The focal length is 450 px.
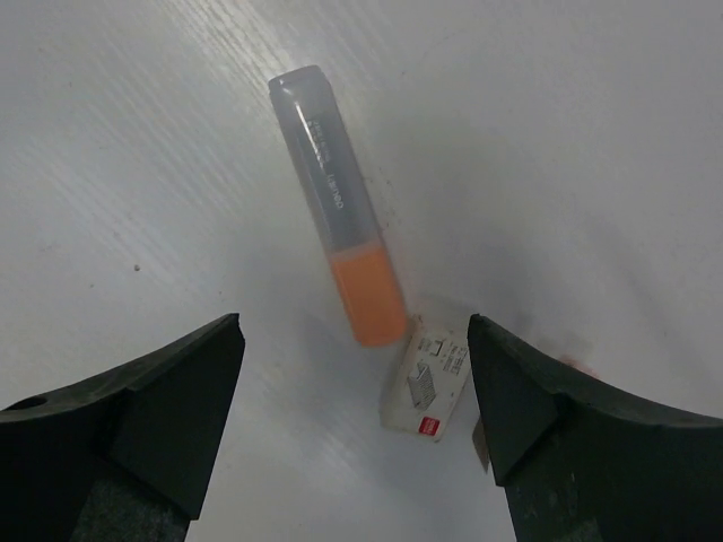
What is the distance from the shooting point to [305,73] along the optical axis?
0.169 m

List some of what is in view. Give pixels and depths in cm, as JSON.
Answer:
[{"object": "orange-tipped marker", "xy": [341, 242], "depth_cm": 18.2}, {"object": "small white box", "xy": [427, 383], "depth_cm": 20.0}]

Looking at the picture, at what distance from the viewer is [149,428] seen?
3.43 inches

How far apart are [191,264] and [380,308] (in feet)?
0.283

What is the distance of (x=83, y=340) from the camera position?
0.204 metres

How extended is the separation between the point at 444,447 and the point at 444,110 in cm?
16.4

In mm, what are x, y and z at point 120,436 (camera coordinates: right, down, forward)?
(-44, 30, 77)

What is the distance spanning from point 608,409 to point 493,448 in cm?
5.2

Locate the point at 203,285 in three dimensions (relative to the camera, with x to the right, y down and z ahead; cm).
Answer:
(-7.6, 0.8, 20.0)

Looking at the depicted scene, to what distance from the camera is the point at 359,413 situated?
0.220 meters

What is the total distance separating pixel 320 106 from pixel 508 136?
0.081 meters

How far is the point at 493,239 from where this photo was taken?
200 millimetres

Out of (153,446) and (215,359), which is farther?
(215,359)

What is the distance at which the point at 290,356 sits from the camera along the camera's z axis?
0.210 m

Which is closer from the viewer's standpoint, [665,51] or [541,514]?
[541,514]

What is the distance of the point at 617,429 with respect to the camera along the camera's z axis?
0.058 metres

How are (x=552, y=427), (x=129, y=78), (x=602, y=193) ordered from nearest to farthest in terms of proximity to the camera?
(x=552, y=427) → (x=129, y=78) → (x=602, y=193)

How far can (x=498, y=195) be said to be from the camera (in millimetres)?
195
